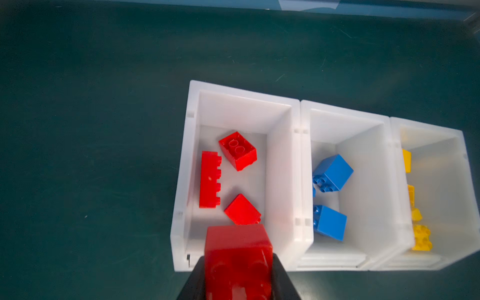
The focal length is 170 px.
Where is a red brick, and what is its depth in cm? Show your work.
Location: (237, 243)
Endpoints: (205, 262), (272, 262)
Size in pixels = 272 - 205 = 67 px
Physical size: about 2.9 cm
Depth = focal length * physical size / size in pixels = 170 * 2.9 / 67 = 7.4 cm
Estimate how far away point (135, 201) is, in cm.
20.8
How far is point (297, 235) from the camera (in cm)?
15.8
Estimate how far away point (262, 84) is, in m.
0.271
